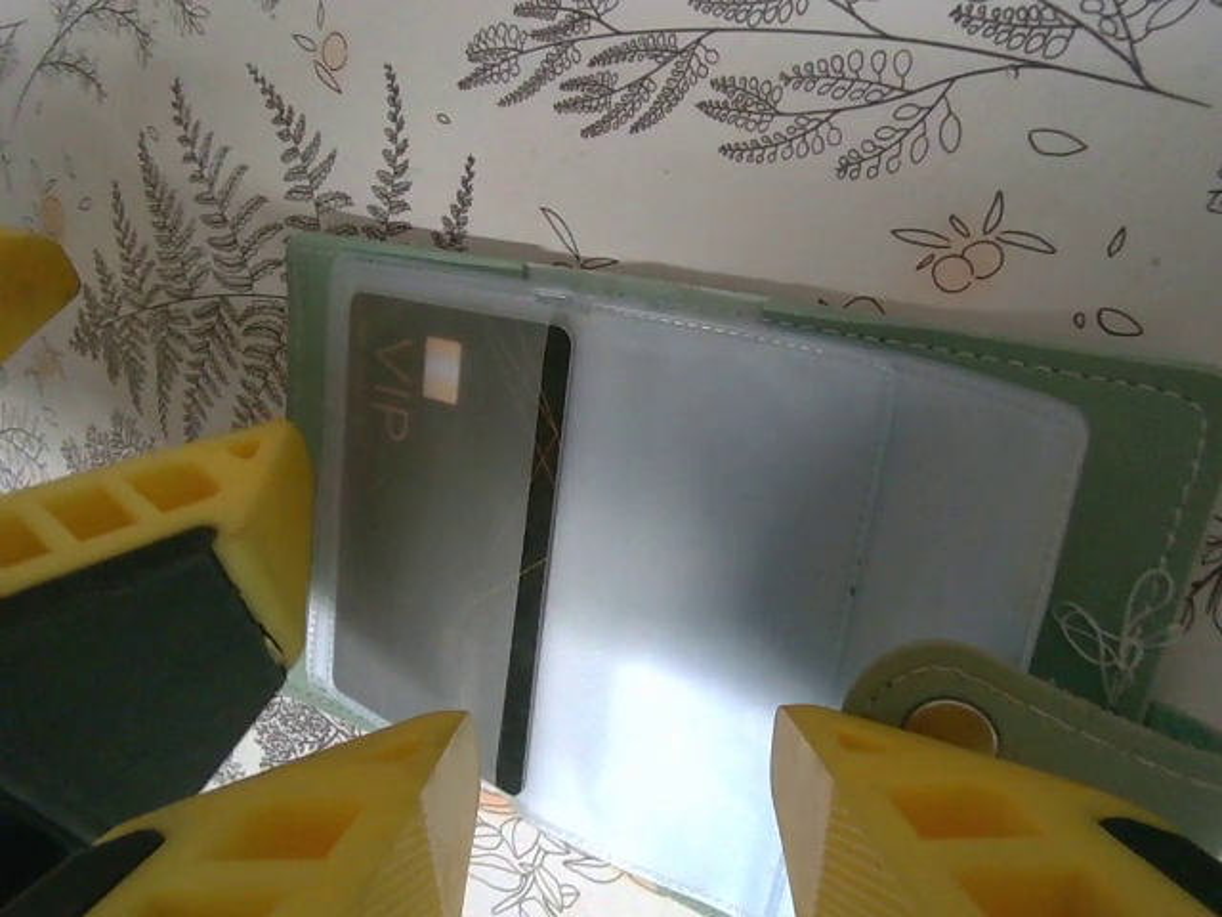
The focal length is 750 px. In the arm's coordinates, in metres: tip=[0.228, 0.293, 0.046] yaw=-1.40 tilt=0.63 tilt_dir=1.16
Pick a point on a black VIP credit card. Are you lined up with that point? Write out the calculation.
Black VIP credit card: at (455, 392)
Going straight down, the gripper lands at: (722, 663)
Offset right in the picture: about -0.051 m
Offset up in the picture: about 0.043 m
Picture right, in the arm's axes = (cos(yaw), sin(yaw)) = (cos(-1.40), sin(-1.40)) = (0.170, -0.985)
Picture up, in the arm's axes = (-sin(yaw), cos(yaw)) = (0.985, 0.170)
Move = offset right * picture right + offset up * picture up = -0.051 * (0.170, -0.985) + 0.043 * (0.985, 0.170) = (0.034, 0.058) m
Goal = tip + move = (0.228, 0.293) + (0.034, 0.058) = (0.262, 0.351) m
Distance to move = sqrt(0.034^2 + 0.058^2) = 0.067 m
Lined up (within 0.02 m)? 0.067 >= 0.02, so no
